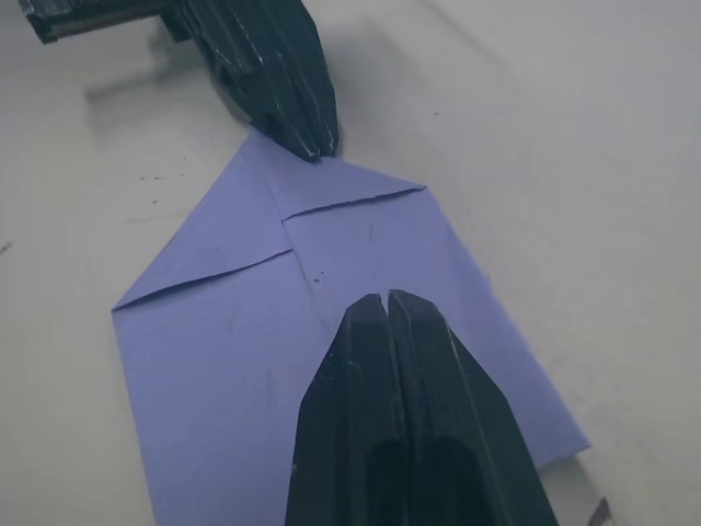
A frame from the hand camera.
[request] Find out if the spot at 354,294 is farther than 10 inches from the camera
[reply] Nope
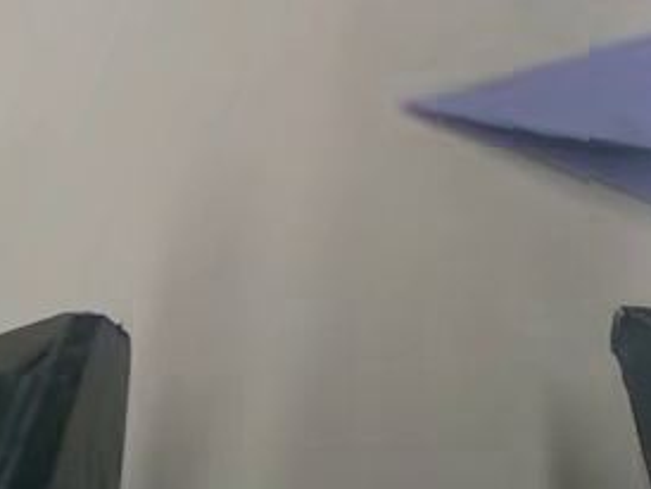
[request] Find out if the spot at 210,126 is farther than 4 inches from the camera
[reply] Yep
